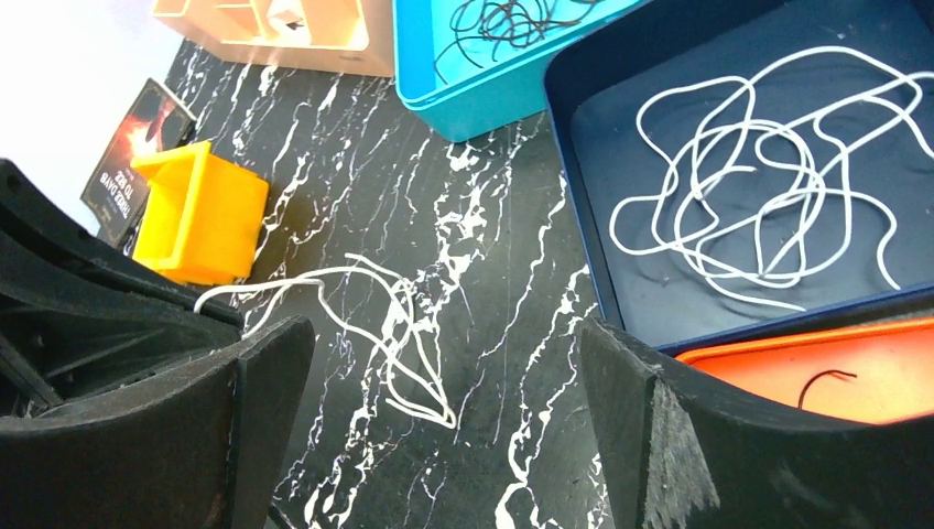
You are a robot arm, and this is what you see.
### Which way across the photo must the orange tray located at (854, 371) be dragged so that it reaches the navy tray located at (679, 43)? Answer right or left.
Left

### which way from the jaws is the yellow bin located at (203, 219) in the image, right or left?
Left

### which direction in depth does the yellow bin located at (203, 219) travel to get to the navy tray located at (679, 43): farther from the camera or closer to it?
Closer

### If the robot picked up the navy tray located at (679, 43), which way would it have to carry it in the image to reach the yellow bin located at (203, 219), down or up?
Down

